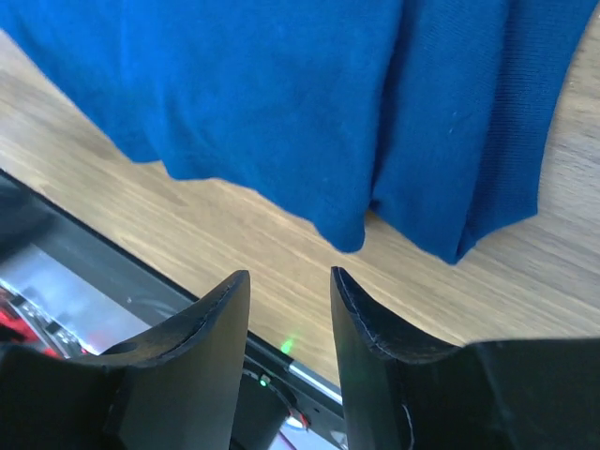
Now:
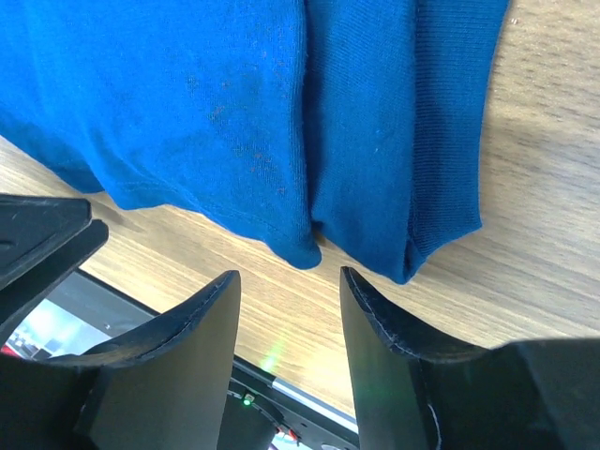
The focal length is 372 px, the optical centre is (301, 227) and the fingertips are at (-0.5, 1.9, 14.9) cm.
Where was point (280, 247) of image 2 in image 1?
[327, 227]
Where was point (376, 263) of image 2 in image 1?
[429, 243]
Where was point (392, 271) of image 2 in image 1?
[445, 250]
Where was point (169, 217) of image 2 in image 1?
[215, 192]
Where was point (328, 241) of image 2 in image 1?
[381, 221]
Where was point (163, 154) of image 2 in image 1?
[235, 124]
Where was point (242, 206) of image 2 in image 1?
[304, 180]
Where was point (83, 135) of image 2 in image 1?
[156, 102]
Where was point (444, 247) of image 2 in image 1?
[494, 234]
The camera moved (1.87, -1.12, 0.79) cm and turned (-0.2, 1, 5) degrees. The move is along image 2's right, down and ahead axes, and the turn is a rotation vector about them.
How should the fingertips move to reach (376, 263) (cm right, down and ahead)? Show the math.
In image 1: (429, 243)
Lens distortion: small
With the camera's turn undone = (429, 243) rotated by (0.2, -1, -5) degrees = (423, 231)
Disparity in x = 423 − 376 = 47 px
Pixels from centre = 423 − 301 = 122 px
Depth = (focal length × move right − pixels from centre × move ahead) ÷ disparity = (372 × 1.87 − 122 × 0.79) ÷ 47 = (695.64 − 96.38) ÷ 47 = 599.26 ÷ 47 = 12.8 cm
Right of the camera = (x − centre x) × depth ÷ focal length = (376 − 301) × 12.8 ÷ 372 = 2.6 cm
Down from the camera = (y − centre y) × depth ÷ focal length = (263 − 227) × 12.8 ÷ 372 = 1.2 cm
From the fingertips = (right, down, depth) − fingertips = (2.6, 1.2, 12.8) − (-0.5, 1.9, 14.9) = (3.1, -0.7, -2.1) cm
Is that point where the fingertips would close? no
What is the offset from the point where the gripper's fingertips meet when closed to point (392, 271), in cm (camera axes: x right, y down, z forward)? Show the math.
In image 1: (445, 250)
Lens distortion: small
With the camera's turn undone = (445, 250) rotated by (0.2, -1, -5) degrees = (439, 236)
Disparity in x = 439 − 392 = 47 px
Pixels from centre = 439 − 301 = 138 px
Depth = (focal length × move right − pixels from centre × move ahead) ÷ disparity = (372 × 1.87 − 138 × 0.79) ÷ 47 = (695.64 − 109.02) ÷ 47 = 586.62 ÷ 47 = 12.5 cm
Right of the camera = (x − centre x) × depth ÷ focal length = (392 − 301) × 12.5 ÷ 372 = 3.1 cm
Down from the camera = (y − centre y) × depth ÷ focal length = (271 − 227) × 12.5 ÷ 372 = 1.5 cm
From the fingertips = (right, down, depth) − fingertips = (3.1, 1.5, 12.5) − (-0.5, 1.9, 14.9) = (3.6, -0.4, -2.4) cm
Is that point where the fingertips would close? no
